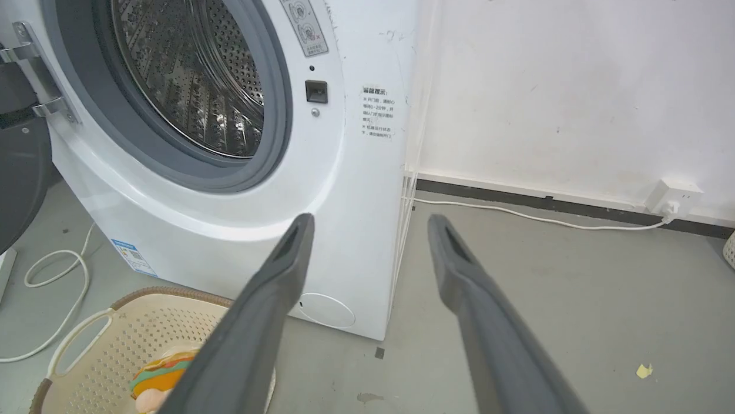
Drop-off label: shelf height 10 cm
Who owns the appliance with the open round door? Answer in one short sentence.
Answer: The photo can't show who owns it.
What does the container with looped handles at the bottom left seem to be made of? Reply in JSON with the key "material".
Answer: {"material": "plastic"}
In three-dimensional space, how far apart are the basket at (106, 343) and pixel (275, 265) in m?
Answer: 0.583
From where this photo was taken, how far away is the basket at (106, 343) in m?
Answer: 0.450
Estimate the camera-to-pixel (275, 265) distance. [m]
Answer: 0.084
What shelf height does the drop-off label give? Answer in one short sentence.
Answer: The label gives a shelf height of 10 cm.
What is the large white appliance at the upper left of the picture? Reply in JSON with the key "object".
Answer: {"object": "washing machine"}
